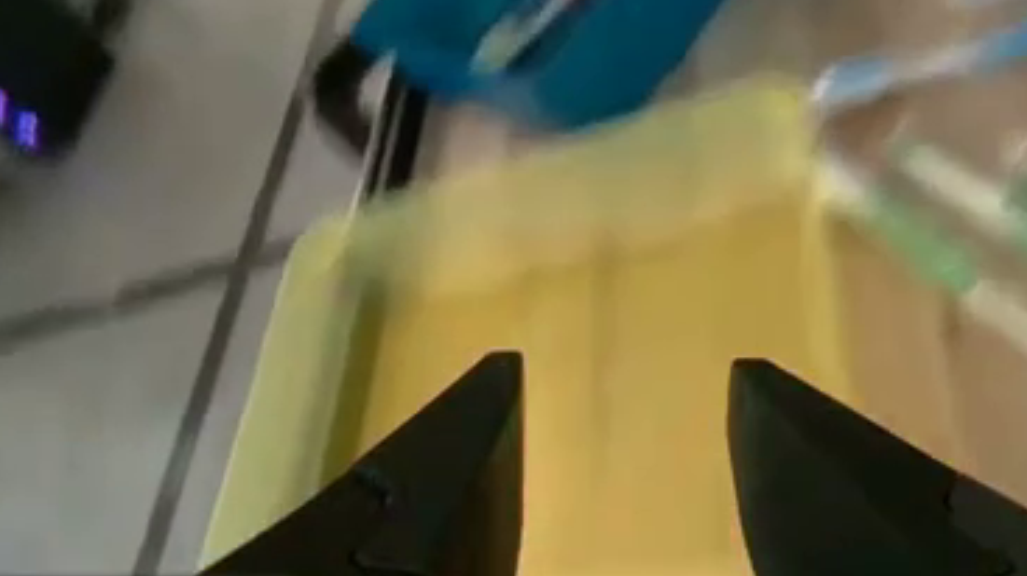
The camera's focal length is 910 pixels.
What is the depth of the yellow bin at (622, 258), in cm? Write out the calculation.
Physical span ~ 26.1 cm
Edge pixels: (251, 394), (839, 339)
Apparent span = sqrt((839 - 251)**2 + (394 - 339)**2) = 591 px
Distance = focal length * physical span / apparent span = 910 * 26.1 / 591 = 40.2 cm
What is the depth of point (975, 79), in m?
0.390
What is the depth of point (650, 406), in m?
0.384
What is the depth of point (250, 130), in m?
2.744
